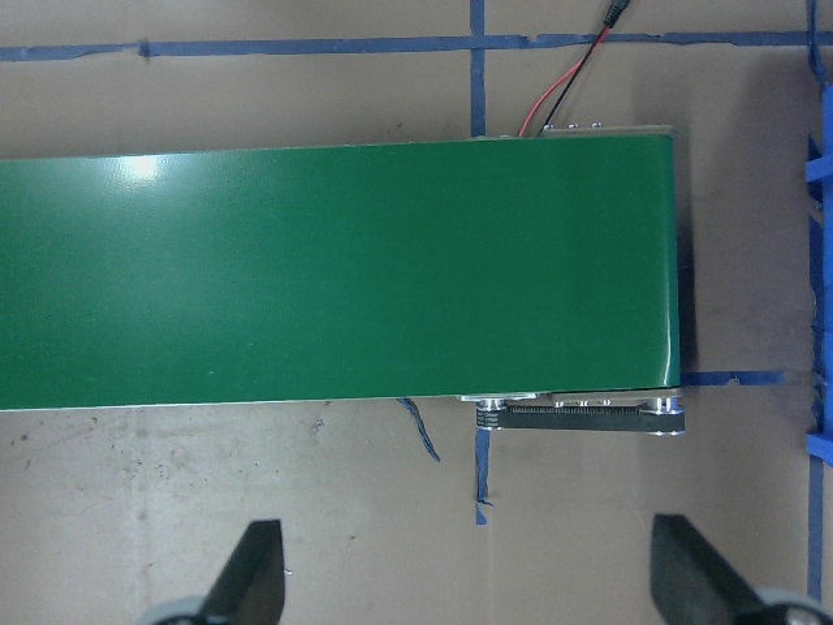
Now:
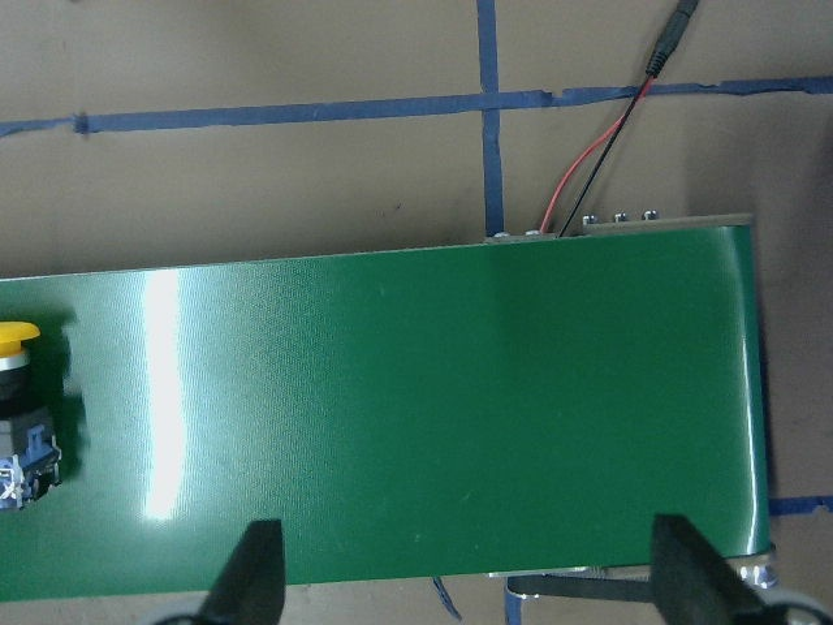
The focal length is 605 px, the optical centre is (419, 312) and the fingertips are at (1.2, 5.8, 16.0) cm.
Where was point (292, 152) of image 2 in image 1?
[316, 78]
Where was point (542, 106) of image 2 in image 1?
[519, 47]
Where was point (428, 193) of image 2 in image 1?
[425, 115]
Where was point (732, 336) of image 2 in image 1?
[656, 220]
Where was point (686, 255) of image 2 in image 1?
[622, 155]
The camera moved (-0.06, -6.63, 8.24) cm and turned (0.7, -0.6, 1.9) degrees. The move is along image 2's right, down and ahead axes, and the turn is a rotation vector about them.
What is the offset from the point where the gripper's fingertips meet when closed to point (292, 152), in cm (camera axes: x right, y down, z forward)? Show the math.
In image 1: (316, 78)
Lens distortion: small
With the camera's turn undone = (316, 78) rotated by (-0.7, 0.6, -1.9) degrees = (315, 90)
Shift in y = 90 − 152 = -62 px
Pixels from centre = 90 − 312 = -222 px
Depth = (focal length × move down − pixels from centre × move ahead) / shift = (605 × (-6.63) − (-222) × 8.24) / (-62) = (-4011.15 − (-1829.28)) / (-62) = -2181.87 / (-62) = 35.2 cm
Right of the camera = (x − centre x) × depth / focal length = (292 − 419) × 35.2 / 605 = -7.4 cm
Down from the camera = (y − centre y) × depth / focal length = (152 − 312) × 35.2 / 605 = -9.3 cm
From the fingertips = (right, down, depth) − fingertips = (-7.4, -9.3, 35.2) − (1.2, 5.8, 16.0) = (-8.6, -15.1, 19.2) cm
Between the fingers? no
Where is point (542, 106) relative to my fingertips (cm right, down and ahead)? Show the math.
In image 1: (519, 47)
Lens distortion: small
With the camera's turn undone = (519, 47) rotated by (-0.7, 0.6, -1.9) degrees = (516, 52)
Shift in y = 52 − 106 = -54 px
Pixels from centre = 52 − 312 = -260 px
Depth = (focal length × move down − pixels from centre × move ahead) / shift = (605 × (-6.63) − (-260) × 8.24) / (-54) = (-4011.15 − (-2142.4)) / (-54) = -1868.75 / (-54) = 34.6 cm
Right of the camera = (x − centre x) × depth / focal length = (542 − 419) × 34.6 / 605 = 7.0 cm
Down from the camera = (y − centre y) × depth / focal length = (106 − 312) × 34.6 / 605 = -11.8 cm
From the fingertips = (right, down, depth) − fingertips = (7.0, -11.8, 34.6) − (1.2, 5.8, 16.0) = (5.8, -17.6, 18.6) cm
Between the fingers? no
